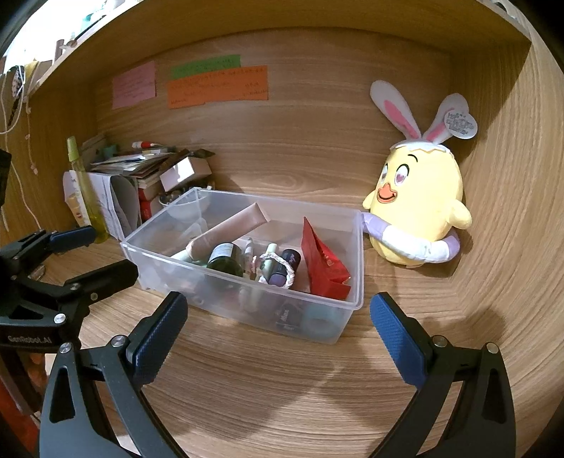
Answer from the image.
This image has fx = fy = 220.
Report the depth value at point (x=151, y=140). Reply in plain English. 39.0 centimeters or so.
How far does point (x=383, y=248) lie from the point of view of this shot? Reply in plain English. Estimated at 26.8 centimeters.
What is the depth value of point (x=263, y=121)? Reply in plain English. Approximately 34.7 centimeters.
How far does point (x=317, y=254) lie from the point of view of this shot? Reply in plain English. The camera is 23.7 centimeters from point (x=317, y=254).
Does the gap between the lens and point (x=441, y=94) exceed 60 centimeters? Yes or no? no
